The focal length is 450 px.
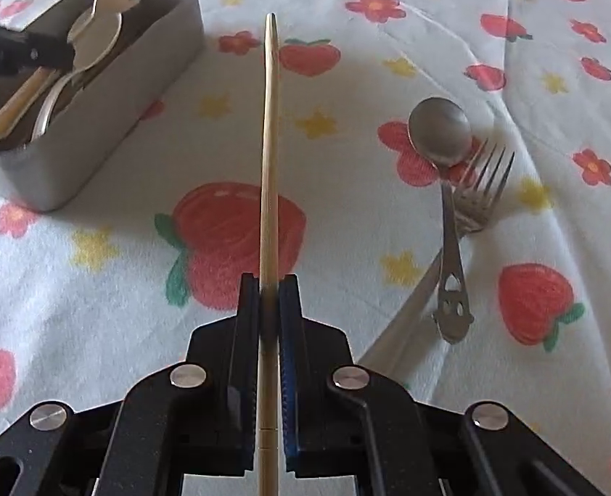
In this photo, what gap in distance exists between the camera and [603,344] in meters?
0.201

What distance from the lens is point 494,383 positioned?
19.5 cm

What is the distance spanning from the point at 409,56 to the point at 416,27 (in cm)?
5.2

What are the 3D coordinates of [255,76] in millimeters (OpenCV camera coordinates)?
(-36, -125, 310)

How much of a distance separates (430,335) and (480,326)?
0.027 m

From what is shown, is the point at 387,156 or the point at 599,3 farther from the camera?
the point at 599,3

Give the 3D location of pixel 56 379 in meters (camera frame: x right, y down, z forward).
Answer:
(-0.120, 0.070, 0.191)

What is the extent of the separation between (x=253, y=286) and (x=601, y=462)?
0.197 meters

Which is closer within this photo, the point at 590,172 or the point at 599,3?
the point at 590,172

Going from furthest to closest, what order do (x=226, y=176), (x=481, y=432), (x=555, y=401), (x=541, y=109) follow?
(x=541, y=109), (x=226, y=176), (x=555, y=401), (x=481, y=432)

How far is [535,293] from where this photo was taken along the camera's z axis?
219mm

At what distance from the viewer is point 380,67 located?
0.316m

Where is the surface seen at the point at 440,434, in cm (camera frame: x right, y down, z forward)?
(2.6, 3.6, 7.7)

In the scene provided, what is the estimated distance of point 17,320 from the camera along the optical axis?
20.5cm

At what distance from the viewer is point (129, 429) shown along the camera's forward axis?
0.068 metres

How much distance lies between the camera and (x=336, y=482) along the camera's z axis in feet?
0.568

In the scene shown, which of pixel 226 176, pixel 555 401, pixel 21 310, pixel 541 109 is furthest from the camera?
pixel 541 109

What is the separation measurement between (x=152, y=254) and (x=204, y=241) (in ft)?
0.098

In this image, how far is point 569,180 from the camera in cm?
25.9

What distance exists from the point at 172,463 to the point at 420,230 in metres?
0.199

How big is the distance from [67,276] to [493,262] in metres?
0.232

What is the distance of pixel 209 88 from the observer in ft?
0.995

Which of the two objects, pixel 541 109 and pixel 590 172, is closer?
pixel 590 172
